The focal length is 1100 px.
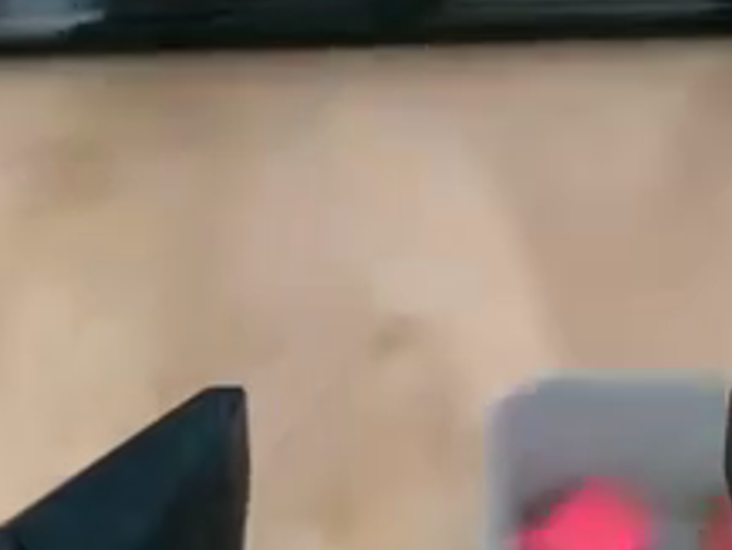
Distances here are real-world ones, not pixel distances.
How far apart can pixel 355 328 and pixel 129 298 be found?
0.101 metres

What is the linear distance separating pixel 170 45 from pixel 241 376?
0.236 m

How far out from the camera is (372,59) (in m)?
0.622

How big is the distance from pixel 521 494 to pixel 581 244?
0.171m

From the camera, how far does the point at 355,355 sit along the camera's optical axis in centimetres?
46.7

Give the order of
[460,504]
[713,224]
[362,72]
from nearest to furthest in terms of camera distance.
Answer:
[460,504] < [713,224] < [362,72]

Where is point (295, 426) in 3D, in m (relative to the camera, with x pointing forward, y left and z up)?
(0.440, 0.028, -0.060)

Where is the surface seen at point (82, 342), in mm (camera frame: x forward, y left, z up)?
(466, 120, -28)

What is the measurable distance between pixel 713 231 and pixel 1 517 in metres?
0.347

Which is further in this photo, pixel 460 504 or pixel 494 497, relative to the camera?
pixel 460 504

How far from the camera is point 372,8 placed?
614mm

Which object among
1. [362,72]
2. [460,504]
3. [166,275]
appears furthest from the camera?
[362,72]

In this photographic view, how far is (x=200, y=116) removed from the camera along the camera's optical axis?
0.576 m

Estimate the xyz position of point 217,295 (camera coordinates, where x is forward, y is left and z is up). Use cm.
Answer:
(48.9, 6.6, -0.9)

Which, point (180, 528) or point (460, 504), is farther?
point (460, 504)

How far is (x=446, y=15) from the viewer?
63.1 centimetres

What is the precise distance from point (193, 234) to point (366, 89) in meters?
0.145

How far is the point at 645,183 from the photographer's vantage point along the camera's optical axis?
1.822 ft

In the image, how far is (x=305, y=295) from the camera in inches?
19.34

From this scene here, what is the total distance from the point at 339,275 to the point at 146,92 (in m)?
0.169

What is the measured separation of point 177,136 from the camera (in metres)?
0.564

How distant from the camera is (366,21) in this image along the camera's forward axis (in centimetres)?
61.7

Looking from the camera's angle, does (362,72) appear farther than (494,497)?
Yes
